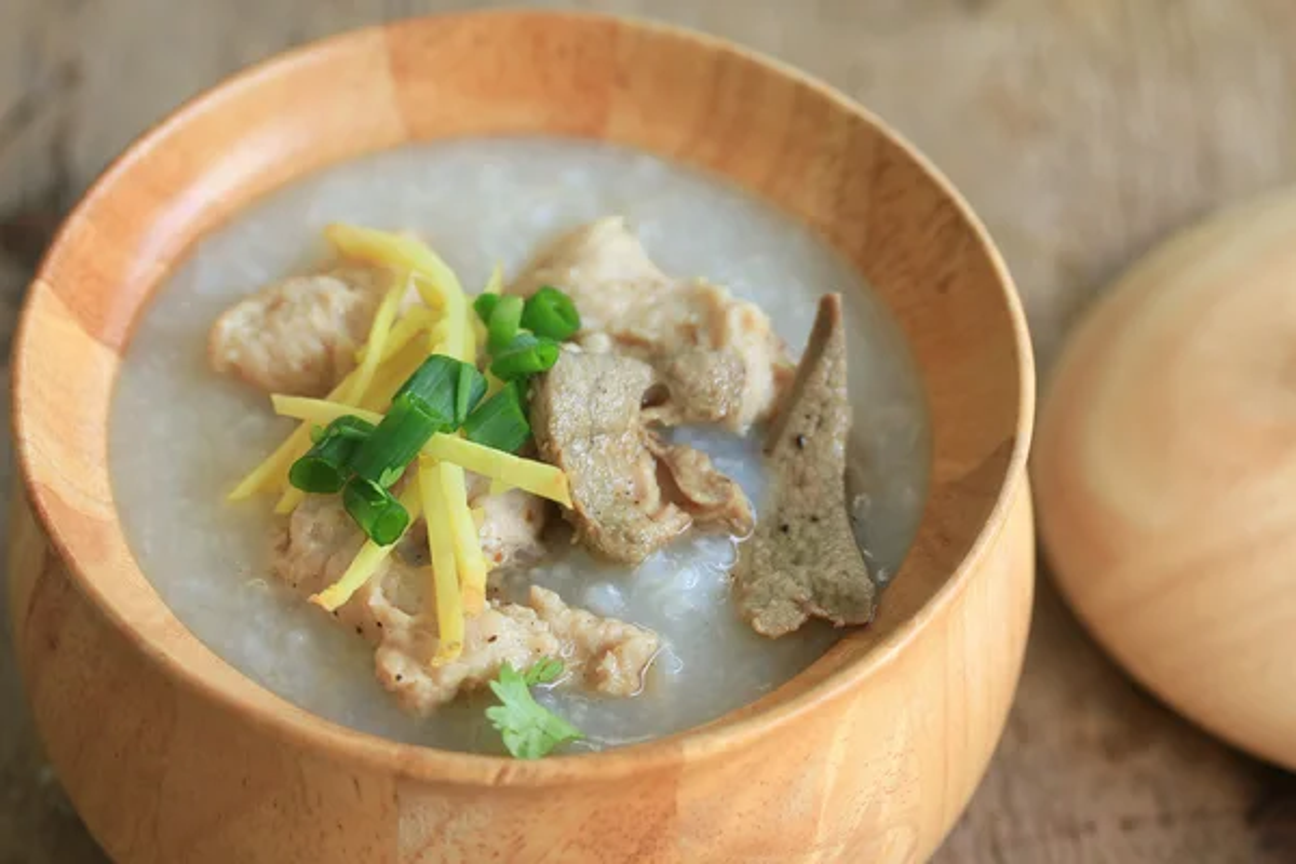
whats closer to the camera the point at (301,243) or the congee broth near (519,443)
Answer:
The congee broth near (519,443)
whats closer to the camera the point at (1197,694) or the cilantro leaf near (528,711)
Answer:
The cilantro leaf near (528,711)
Please compute the straight-line distance between the congee broth near (519,443) and the cilantro leaf near (528,711). I need it in metres.
Answer:
0.042m
